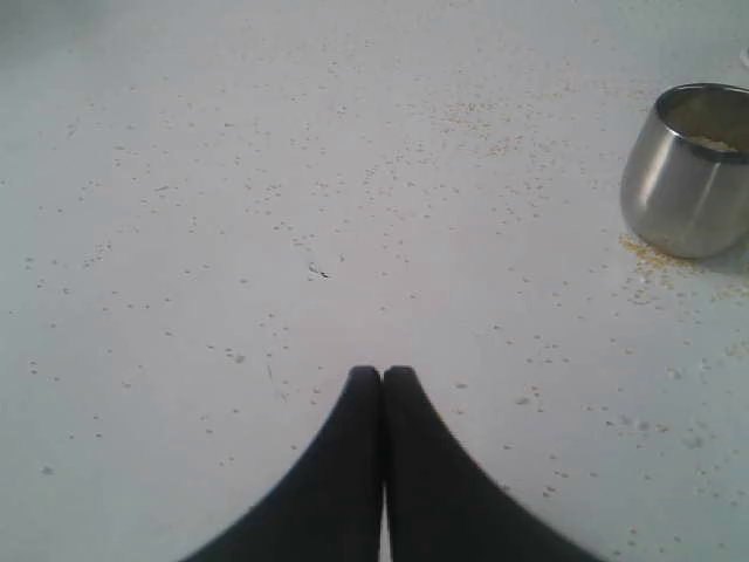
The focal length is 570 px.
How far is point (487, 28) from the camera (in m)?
0.553
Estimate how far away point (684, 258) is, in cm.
32.5
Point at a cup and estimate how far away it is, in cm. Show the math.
Position in the image: (692, 169)
Opposite edges: (684, 84), (684, 258)
Span in the image = 258 − 84 = 174 px
Physical span ≈ 9.3 cm
Depth = focal length × physical span / span in the image = 570 × 9.3 / 174 = 30.5 cm
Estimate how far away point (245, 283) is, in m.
0.321
